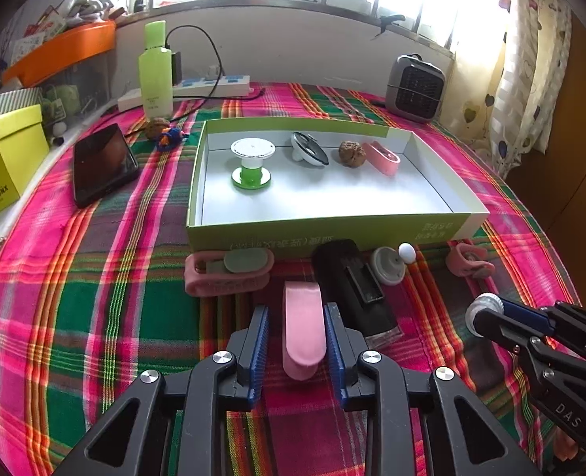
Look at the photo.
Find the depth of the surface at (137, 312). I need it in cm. 12 cm
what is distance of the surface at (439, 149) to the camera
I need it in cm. 33 cm
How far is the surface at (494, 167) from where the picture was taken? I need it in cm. 47 cm
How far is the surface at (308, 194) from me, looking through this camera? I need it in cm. 20 cm
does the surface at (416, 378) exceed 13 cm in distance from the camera no
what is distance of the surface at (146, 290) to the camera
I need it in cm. 13 cm
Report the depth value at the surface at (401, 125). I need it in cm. 38 cm
